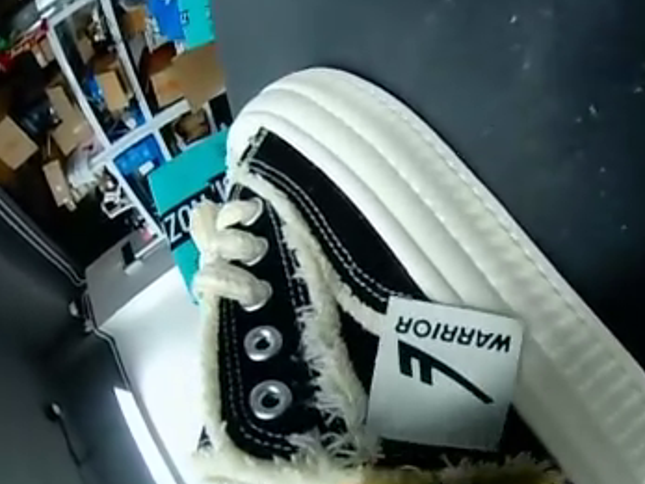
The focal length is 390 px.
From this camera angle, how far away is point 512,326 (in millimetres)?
88

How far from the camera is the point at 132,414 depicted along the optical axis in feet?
9.224

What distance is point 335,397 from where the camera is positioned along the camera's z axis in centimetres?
9.7

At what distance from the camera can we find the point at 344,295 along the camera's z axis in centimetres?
11.3

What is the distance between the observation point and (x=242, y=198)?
5.86 inches

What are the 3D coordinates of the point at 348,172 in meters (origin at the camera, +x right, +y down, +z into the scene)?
(0.007, -0.022, 0.122)

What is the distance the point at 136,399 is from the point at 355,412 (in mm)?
3688

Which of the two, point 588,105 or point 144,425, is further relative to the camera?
point 144,425

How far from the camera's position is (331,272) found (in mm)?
117

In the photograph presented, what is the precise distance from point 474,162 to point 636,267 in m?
0.055

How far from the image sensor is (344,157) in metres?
0.124

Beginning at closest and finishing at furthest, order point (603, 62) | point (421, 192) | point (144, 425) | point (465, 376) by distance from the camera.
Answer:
point (603, 62) → point (465, 376) → point (421, 192) → point (144, 425)

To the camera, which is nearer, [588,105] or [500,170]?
[588,105]

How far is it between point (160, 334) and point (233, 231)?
3655 millimetres

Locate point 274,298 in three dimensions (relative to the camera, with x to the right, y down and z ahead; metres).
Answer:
(-0.015, 0.017, 0.121)

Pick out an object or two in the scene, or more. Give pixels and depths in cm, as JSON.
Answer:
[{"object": "shoe", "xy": [447, 309], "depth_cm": 9.6}]

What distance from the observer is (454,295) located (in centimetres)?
9.8

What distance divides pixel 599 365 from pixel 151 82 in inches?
109.44
